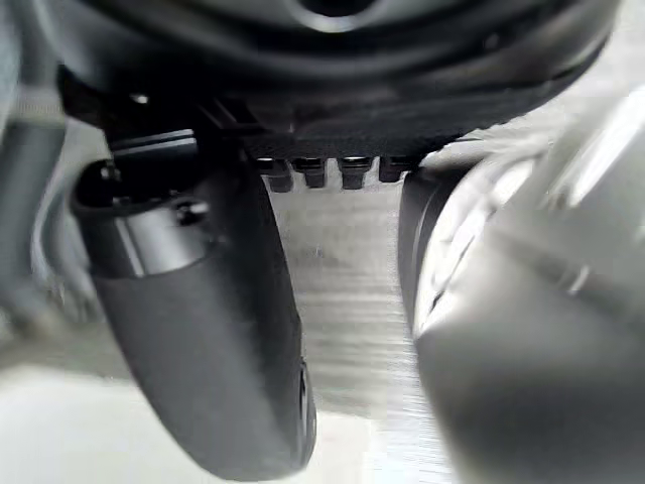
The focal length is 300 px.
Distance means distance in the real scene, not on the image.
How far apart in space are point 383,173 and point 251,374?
0.10 metres

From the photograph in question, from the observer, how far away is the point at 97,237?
37mm

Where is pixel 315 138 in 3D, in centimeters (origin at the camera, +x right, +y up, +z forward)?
(-0.2, 2.2, 6.2)

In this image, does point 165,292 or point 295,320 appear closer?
point 165,292

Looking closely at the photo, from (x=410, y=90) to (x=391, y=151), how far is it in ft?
0.11

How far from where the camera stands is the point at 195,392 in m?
0.05

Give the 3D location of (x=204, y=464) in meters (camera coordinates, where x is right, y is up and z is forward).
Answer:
(-0.025, -0.045, 0.063)

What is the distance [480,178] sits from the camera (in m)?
0.17

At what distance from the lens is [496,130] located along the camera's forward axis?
9.48 inches

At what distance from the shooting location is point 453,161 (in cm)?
14.3

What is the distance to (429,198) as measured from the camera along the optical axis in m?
0.12

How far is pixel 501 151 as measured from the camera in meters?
0.22

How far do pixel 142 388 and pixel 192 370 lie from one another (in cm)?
1.1

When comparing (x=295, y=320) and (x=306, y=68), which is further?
(x=295, y=320)

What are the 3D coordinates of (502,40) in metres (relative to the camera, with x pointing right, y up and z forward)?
(0.022, 0.026, 0.038)

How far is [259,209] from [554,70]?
2.00 inches

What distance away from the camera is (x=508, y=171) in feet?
0.60

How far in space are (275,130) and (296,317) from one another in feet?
0.14

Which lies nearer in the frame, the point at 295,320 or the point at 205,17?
the point at 205,17

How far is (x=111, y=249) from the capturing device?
0.04 m

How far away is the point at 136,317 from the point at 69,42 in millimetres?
37
